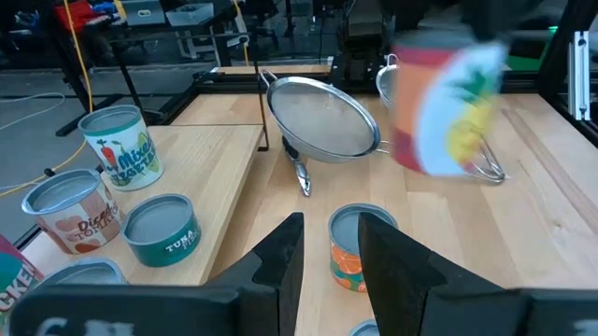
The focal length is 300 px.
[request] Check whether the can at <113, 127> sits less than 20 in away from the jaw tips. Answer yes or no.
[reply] yes
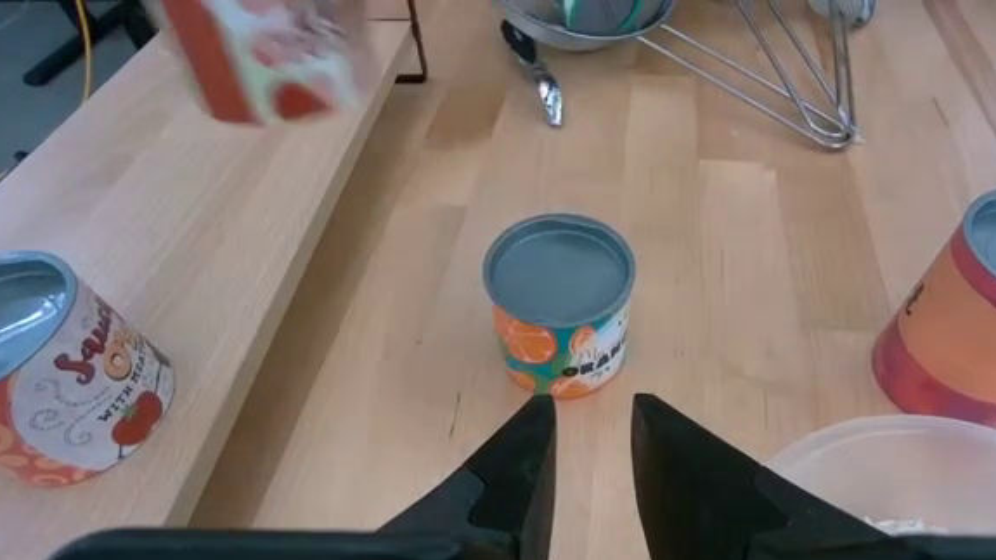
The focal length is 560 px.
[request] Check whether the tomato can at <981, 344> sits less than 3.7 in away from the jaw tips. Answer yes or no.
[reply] no
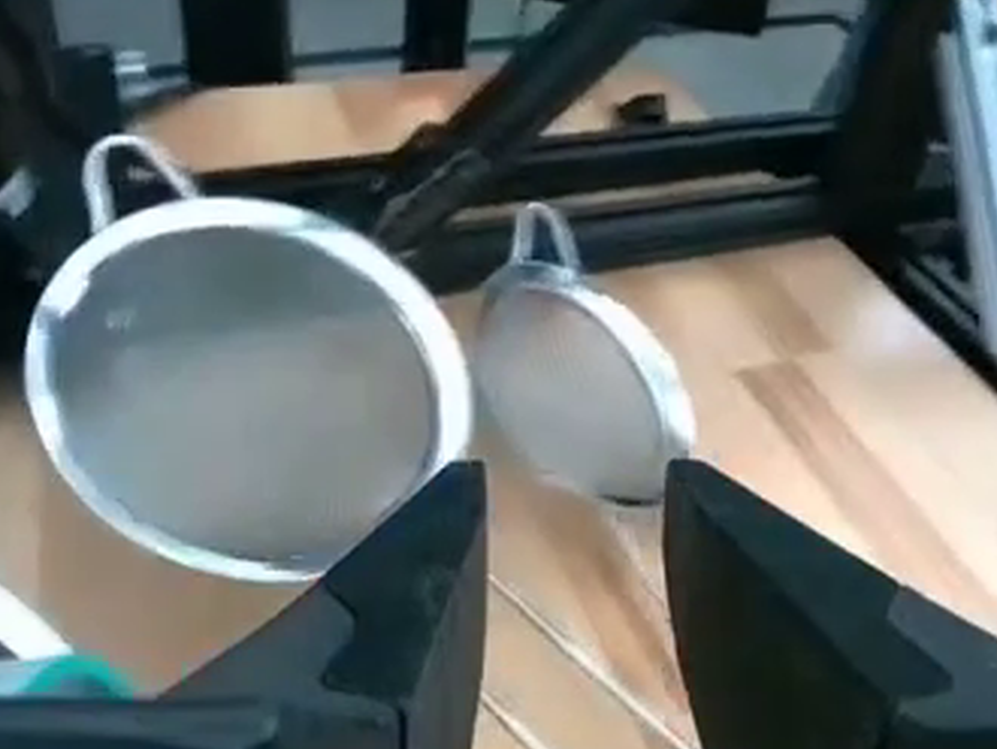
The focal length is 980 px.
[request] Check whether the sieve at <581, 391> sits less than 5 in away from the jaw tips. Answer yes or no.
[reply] no
